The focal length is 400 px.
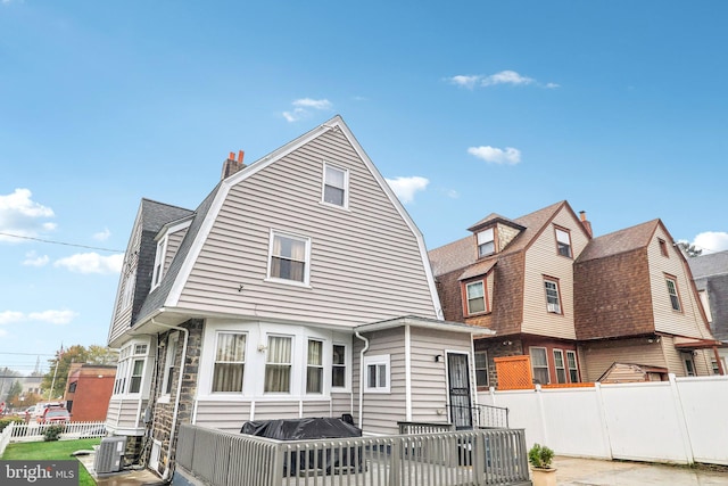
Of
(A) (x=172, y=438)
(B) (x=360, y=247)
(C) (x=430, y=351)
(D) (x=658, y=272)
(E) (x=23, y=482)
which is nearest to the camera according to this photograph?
(E) (x=23, y=482)

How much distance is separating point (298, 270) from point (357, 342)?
2559 mm

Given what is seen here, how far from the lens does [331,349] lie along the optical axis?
1053 cm

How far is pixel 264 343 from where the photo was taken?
925cm

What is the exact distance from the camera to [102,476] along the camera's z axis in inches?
353

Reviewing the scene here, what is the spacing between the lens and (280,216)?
410 inches

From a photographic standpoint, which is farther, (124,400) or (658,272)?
(658,272)

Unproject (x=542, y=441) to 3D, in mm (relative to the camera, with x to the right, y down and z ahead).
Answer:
(4965, 5520, 11102)

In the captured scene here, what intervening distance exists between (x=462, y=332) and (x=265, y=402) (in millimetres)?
5233

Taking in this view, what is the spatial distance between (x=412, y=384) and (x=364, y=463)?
14.0 ft

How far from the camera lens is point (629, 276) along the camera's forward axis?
15.5m

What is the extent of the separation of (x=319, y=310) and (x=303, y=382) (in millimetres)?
1796

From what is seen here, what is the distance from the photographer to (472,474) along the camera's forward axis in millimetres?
5977

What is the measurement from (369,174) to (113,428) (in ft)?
34.7

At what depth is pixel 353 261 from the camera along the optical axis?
1131cm

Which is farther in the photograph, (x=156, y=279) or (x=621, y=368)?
(x=621, y=368)

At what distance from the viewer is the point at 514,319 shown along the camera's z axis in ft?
48.2

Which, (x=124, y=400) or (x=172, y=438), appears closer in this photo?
(x=172, y=438)

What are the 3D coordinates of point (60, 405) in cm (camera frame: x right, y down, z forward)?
(-2310, 1239, 3033)

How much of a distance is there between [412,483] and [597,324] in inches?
521

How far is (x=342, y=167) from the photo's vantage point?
12039 mm

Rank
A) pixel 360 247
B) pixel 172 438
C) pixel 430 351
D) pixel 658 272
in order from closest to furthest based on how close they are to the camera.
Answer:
pixel 172 438, pixel 430 351, pixel 360 247, pixel 658 272

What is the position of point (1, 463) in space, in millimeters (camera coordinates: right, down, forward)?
(-5828, 3550, 6402)
